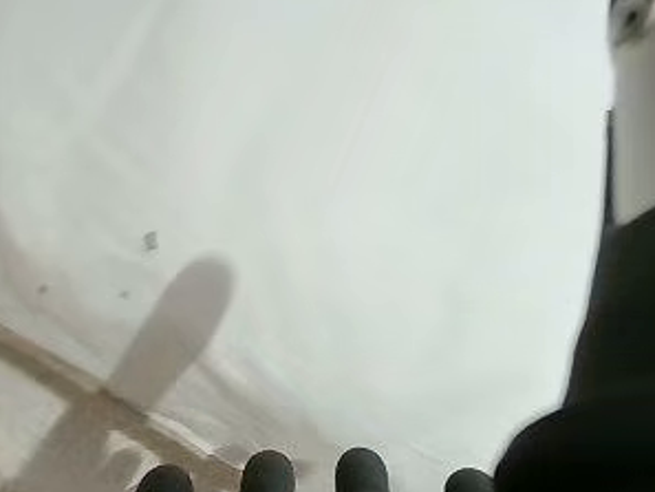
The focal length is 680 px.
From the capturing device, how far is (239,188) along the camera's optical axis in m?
0.239

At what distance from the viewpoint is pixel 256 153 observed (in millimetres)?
243

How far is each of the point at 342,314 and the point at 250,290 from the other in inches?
1.31

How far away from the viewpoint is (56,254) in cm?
23.6

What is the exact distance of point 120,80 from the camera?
242mm

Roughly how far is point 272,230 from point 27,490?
165 millimetres

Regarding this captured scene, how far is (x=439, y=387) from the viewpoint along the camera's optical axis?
23.5cm

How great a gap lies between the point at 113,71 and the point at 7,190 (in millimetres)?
55

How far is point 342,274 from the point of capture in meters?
0.237

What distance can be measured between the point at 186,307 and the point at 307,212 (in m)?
0.054

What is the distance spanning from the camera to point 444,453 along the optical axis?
0.768ft

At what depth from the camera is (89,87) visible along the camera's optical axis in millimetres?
240

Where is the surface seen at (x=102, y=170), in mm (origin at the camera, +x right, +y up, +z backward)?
(-77, 26, -236)

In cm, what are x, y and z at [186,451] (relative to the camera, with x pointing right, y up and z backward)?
(-5.8, -8.5, -27.3)
